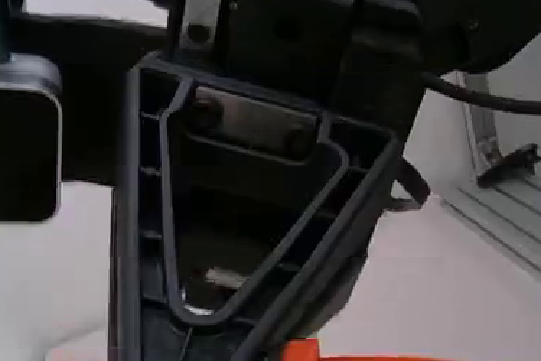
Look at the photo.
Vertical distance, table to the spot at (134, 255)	39.5 centimetres
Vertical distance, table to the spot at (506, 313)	0.0 centimetres
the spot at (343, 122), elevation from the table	39.3 centimetres
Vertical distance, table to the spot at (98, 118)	40.5 centimetres
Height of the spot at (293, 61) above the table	40.7 centimetres
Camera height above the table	43.0 centimetres
